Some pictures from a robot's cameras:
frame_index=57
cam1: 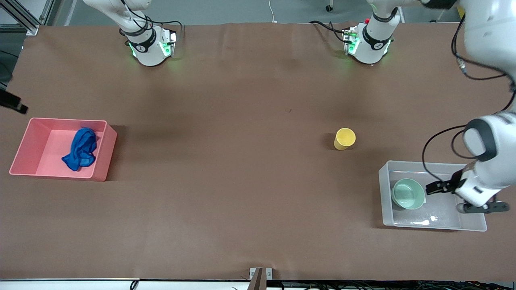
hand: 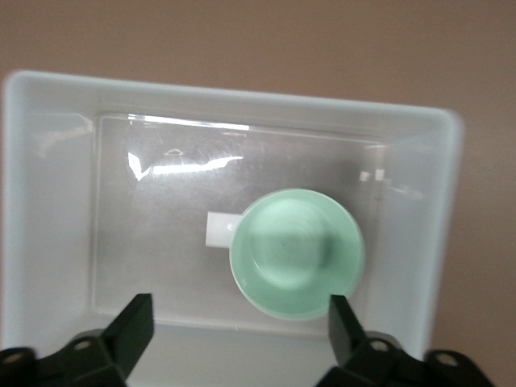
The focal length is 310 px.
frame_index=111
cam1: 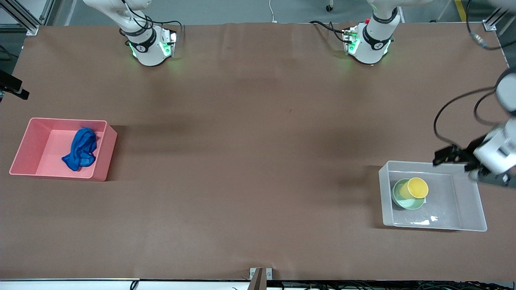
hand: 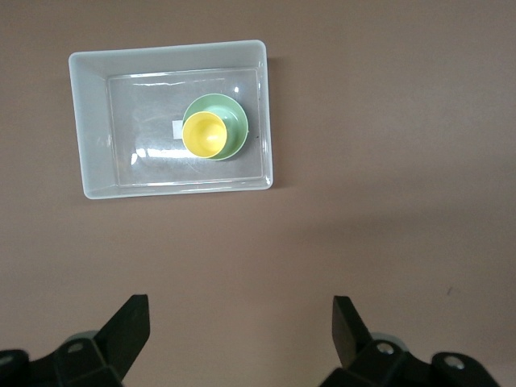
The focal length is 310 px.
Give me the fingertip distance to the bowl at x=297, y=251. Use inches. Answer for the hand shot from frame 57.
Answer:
6.8
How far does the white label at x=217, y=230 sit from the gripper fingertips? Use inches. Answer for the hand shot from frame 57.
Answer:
6.6
